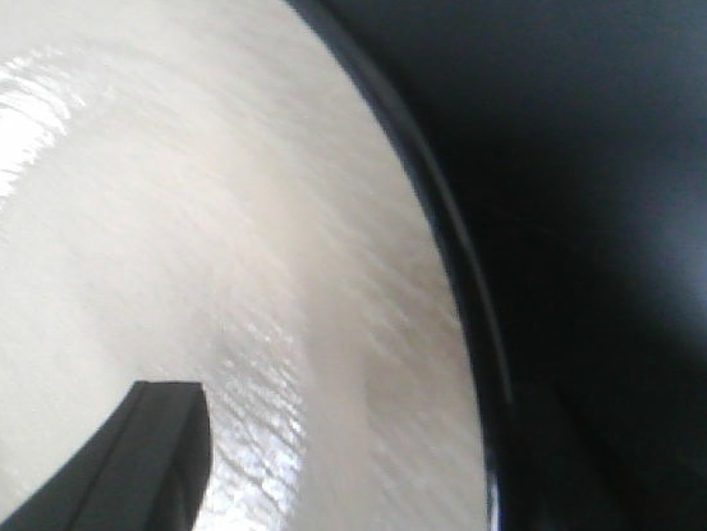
Give me the range from the camera to the surface at (234, 530).
1. 88 millimeters
2. 141 millimeters
3. 225 millimeters
4. 359 millimeters
2
Work out whether the surface at (687, 39) or the surface at (248, 7) is the more distant one.
1. the surface at (687, 39)
2. the surface at (248, 7)
2
What's the range from the camera to the surface at (434, 325)?
1. 109 millimeters
2. 24 millimeters
3. 51 millimeters
1
Need depth of the surface at (581, 343) from the camera.
1. 221 millimeters
2. 57 millimeters
3. 112 millimeters
4. 29 millimeters
3
Need depth of the surface at (564, 238) from the camera.
1. 12 millimeters
2. 25 millimeters
3. 52 millimeters
4. 112 millimeters
4
Estimate the real-world distance between the surface at (330, 343) and the surface at (564, 238).
1. 18 millimeters
2. 81 millimeters
3. 29 millimeters
4. 49 millimeters
4
Now find how far the surface at (234, 530) is from the surface at (434, 325).
1. 70 millimeters
2. 114 millimeters
3. 185 millimeters
1
Compute the depth of the surface at (330, 343) in camera coordinates.
1. 127 millimeters
2. 217 millimeters
3. 372 millimeters
4. 74 millimeters
1
